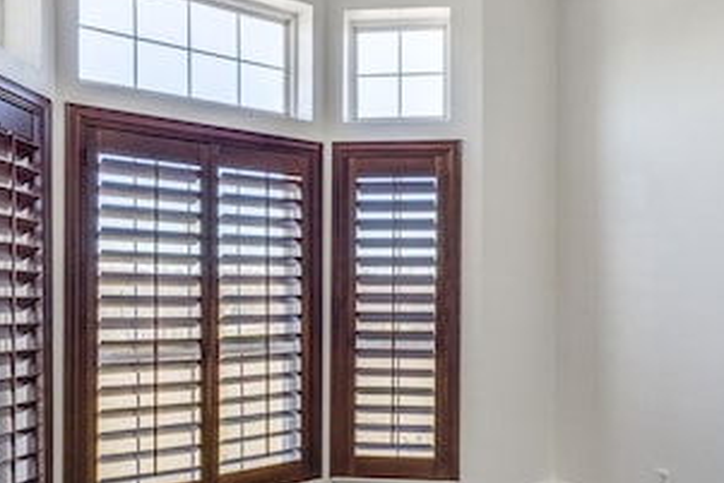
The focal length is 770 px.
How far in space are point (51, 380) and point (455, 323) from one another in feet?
6.13

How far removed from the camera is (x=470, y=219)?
3.90 metres

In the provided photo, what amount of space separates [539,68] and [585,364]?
1612mm

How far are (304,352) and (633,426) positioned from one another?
1698mm

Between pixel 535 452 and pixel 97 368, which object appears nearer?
pixel 97 368

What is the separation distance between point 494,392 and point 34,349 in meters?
2.17

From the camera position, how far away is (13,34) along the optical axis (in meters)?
3.15

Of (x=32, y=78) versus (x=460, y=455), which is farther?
(x=460, y=455)

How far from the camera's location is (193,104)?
3576mm

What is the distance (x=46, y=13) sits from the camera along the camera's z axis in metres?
3.15

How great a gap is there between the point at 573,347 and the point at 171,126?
2323mm

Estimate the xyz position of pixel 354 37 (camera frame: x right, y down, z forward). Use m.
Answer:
(-0.03, -1.06, 4.11)

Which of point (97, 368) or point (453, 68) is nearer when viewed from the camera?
point (97, 368)

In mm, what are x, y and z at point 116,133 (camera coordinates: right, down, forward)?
(-1022, -447, 3339)

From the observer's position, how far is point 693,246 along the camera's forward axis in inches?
139

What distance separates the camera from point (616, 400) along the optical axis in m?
3.83

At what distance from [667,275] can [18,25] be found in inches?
119

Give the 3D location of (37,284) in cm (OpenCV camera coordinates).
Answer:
(-122, 17, 299)

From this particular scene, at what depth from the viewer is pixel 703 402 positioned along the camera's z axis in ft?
11.3

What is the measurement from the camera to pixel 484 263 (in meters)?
3.88

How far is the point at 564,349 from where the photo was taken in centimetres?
411
